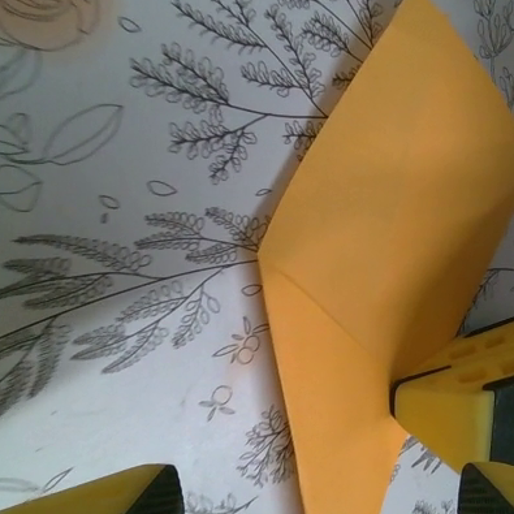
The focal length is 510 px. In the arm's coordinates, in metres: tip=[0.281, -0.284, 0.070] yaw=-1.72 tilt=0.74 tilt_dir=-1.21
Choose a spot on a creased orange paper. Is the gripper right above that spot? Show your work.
Creased orange paper: at (400, 202)
Spot straight below the gripper: (191, 411)
Error right in the image ≈ 0.073 m
Error up in the image ≈ 0.058 m
Image right, in the arm's axes = (cos(yaw), sin(yaw)) = (cos(-1.72), sin(-1.72)) = (-0.149, -0.989)
Image up, in the arm's axes = (-sin(yaw), cos(yaw)) = (0.989, -0.149)
Move = error right × image right + error up × image up = 0.073 × (-0.149, -0.989) + 0.058 × (0.989, -0.149) = (0.046, -0.081) m
Goal = tip + move = (0.281, -0.284) + (0.046, -0.081) = (0.327, -0.365) m
Distance to move = √(0.046² + (-0.081)²) = 0.093 m
Lined up (within 0.02 m)? 0.093 ≥ 0.02, so no
